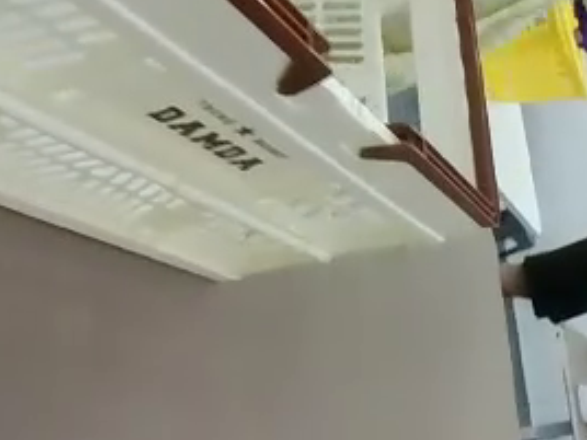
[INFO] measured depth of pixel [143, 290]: 493 mm
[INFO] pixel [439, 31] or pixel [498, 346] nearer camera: pixel [439, 31]
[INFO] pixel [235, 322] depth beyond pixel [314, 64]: 288 mm
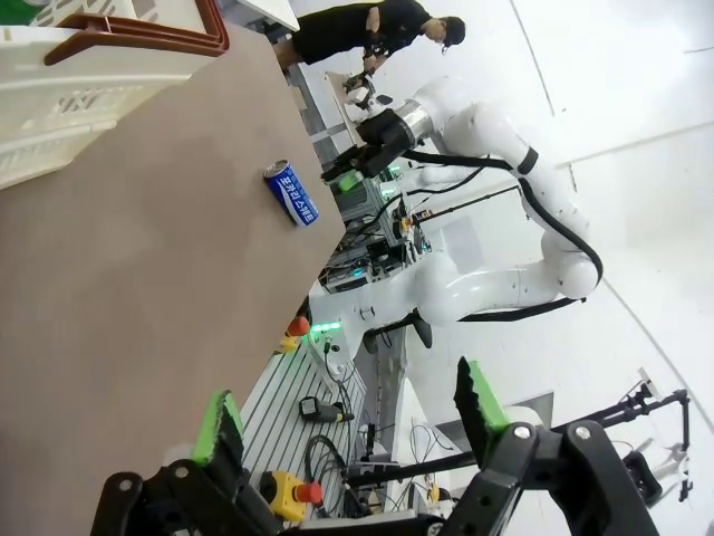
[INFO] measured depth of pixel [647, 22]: 3043 mm
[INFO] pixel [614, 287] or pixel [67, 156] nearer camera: pixel [67, 156]
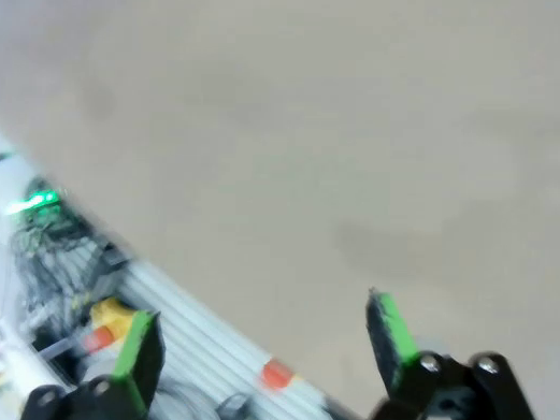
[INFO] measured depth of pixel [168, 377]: 661 mm
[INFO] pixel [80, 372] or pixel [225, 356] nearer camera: pixel [225, 356]
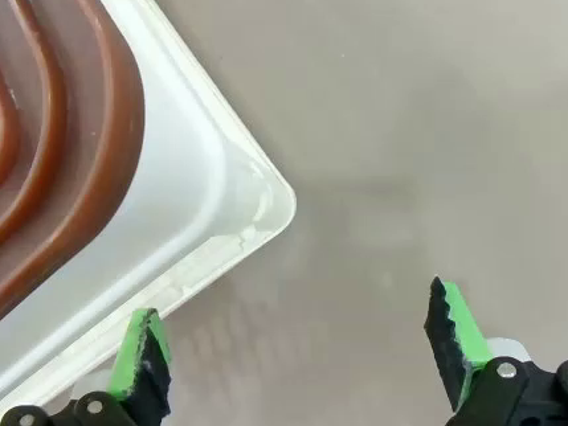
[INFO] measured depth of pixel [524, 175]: 237 mm
